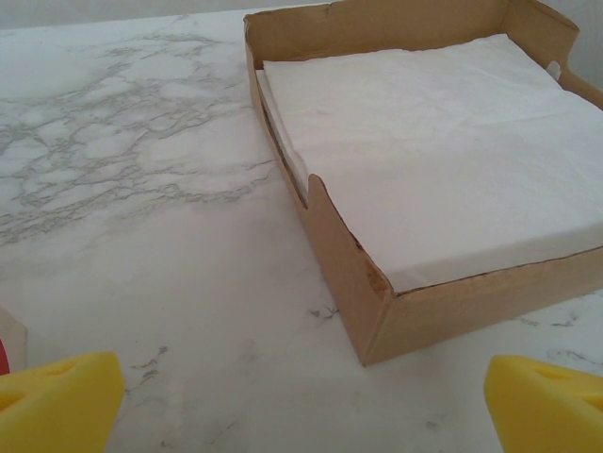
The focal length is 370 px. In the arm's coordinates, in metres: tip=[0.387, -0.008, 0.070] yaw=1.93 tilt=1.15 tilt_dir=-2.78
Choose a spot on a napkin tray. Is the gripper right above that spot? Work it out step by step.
Napkin tray: pixel (423, 189)
Where the gripper would land: (304, 429)
Gap right in the image: about 0.058 m
Gap up in the image: about 0.102 m
Image right, in the arm's axes = (cos(yaw), sin(yaw)) = (cos(1.93), sin(1.93)) = (-0.352, 0.936)
Image up, in the arm's axes = (-sin(yaw), cos(yaw)) = (-0.936, -0.352)
Move = gap right * image right + gap up * image up = 0.058 * (-0.352, 0.936) + 0.102 * (-0.936, -0.352) = (-0.116, 0.018) m
New position = tip + move = (0.387, -0.008) + (-0.116, 0.018) = (0.271, 0.010) m
Length of the move = sqrt((-0.116)^2 + 0.018^2) = 0.117 m
Lined up (within 0.02 m)? 0.117 >= 0.02, so no
